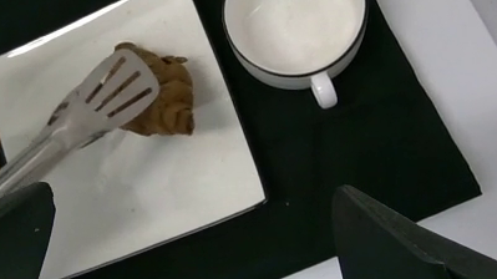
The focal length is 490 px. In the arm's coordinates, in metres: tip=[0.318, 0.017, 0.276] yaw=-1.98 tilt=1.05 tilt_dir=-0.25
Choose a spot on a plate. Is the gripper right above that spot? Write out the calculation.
Plate: at (132, 193)
Going straight down, the gripper lands at: (285, 206)
Error right in the picture ~ -0.127 m
Error up in the picture ~ 0.010 m
Picture right, in the arm's axes = (cos(yaw), sin(yaw)) = (cos(-1.98), sin(-1.98)) = (-0.398, -0.917)
Picture up, in the arm's axes = (-sin(yaw), cos(yaw)) = (0.917, -0.398)
Move = error right * picture right + error up * picture up = -0.127 * (-0.398, -0.917) + 0.010 * (0.917, -0.398) = (0.060, 0.112) m
Goal = tip + move = (0.318, 0.017) + (0.060, 0.112) = (0.378, 0.129) m
Distance to move = sqrt(0.060**2 + 0.112**2) = 0.127 m
Lined up (within 0.02 m)? 0.127 >= 0.02, so no
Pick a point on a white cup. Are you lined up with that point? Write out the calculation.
White cup: at (295, 0)
Going straight down, the gripper lands at: (285, 206)
Error right in the picture ~ 0.013 m
Error up in the picture ~ 0.163 m
Picture right, in the arm's axes = (cos(yaw), sin(yaw)) = (cos(-1.98), sin(-1.98)) = (-0.398, -0.917)
Picture up, in the arm's axes = (-sin(yaw), cos(yaw)) = (0.917, -0.398)
Move = error right * picture right + error up * picture up = 0.013 * (-0.398, -0.917) + 0.163 * (0.917, -0.398) = (0.144, -0.077) m
Goal = tip + move = (0.318, 0.017) + (0.144, -0.077) = (0.462, -0.060) m
Distance to move = sqrt(0.144**2 + (-0.077)**2) = 0.163 m
Lined up (within 0.02 m)? 0.163 >= 0.02, so no
